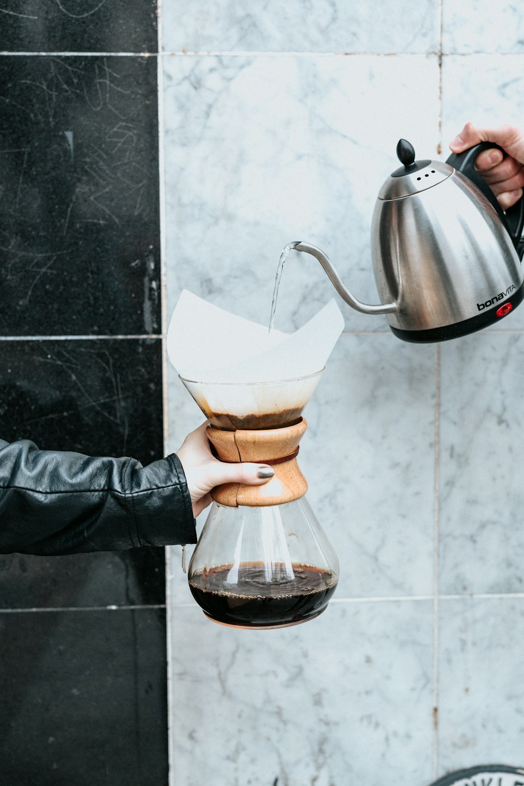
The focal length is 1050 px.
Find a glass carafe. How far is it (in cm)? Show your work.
Position in the image: (262, 565)
Edge pixels: (188, 570), (336, 560)
Span in pixels = √((336 − 188)² + (570 − 560)²) = 148 px
Physical span ≈ 12.6 cm
Distance from the camera = focal length × physical span ÷ span in pixels = 1050 × 12.6 ÷ 148 = 89.4 cm
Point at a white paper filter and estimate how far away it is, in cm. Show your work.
Position in the image: (248, 358)
Edge pixels: (167, 351), (324, 362)
Span in pixels = √((324 − 167)² + (362 − 351)²) = 157 px
Physical span ≈ 13.2 cm
Distance from the camera = focal length × physical span ÷ span in pixels = 1050 × 13.2 ÷ 157 = 88.3 cm
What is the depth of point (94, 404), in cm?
116.7
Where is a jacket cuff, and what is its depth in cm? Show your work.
Position in the image: (163, 505)
Edge pixels: (163, 459), (165, 545)
Span in pixels = √((165 − 163)² + (545 − 459)²) = 86 px
Physical span ≈ 7.4 cm
Distance from the camera = focal length × physical span ÷ span in pixels = 1050 × 7.4 ÷ 86 = 90.3 cm
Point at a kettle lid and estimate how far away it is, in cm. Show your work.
Position in the image: (412, 174)
Edge pixels: (379, 192), (448, 163)
Span in pixels = √((448 − 379)² + (192 − 163)²) = 75 px
Physical span ≈ 7.1 cm
Distance from the camera = focal length × physical span ÷ span in pixels = 1050 × 7.1 ÷ 75 = 99.4 cm
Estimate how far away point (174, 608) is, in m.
1.192
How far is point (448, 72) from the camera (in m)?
1.140
